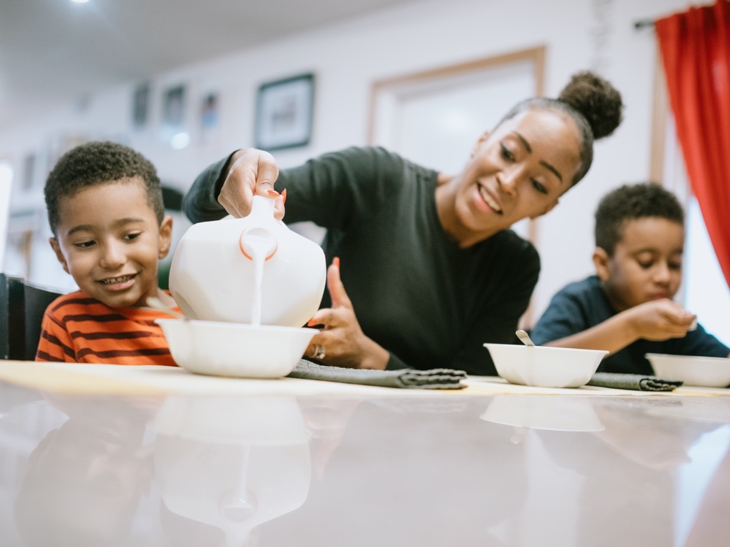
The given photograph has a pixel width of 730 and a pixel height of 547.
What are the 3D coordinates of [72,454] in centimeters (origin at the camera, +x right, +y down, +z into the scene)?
(-10, 6, 20)

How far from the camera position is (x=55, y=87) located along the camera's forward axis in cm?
458

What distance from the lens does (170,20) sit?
354cm

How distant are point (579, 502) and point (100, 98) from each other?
515cm

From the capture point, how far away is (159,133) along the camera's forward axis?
4.29 m

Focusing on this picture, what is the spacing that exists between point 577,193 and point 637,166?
0.26 m

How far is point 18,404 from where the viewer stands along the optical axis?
0.96 ft

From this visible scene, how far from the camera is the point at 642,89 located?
247 centimetres

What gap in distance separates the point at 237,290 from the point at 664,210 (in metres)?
1.47

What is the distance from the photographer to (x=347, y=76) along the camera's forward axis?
3.43 meters

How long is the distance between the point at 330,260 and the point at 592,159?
2.07ft

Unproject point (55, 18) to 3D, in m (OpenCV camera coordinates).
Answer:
(-1.90, -1.57, 3.64)

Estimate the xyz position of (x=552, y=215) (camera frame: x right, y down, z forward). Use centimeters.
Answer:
(84, -26, 261)

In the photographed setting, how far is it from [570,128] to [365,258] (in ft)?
1.64

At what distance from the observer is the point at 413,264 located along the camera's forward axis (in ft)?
3.80

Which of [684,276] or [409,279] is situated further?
[684,276]

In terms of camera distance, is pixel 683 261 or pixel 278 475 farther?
pixel 683 261

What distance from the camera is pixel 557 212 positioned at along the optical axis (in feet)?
8.56

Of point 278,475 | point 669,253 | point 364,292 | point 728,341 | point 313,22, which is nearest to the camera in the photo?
point 278,475

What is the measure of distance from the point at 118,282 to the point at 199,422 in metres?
0.77

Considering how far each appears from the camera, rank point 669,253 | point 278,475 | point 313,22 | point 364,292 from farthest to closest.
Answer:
1. point 313,22
2. point 669,253
3. point 364,292
4. point 278,475

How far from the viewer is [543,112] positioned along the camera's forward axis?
120 centimetres

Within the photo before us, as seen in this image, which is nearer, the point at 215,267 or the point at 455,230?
the point at 215,267
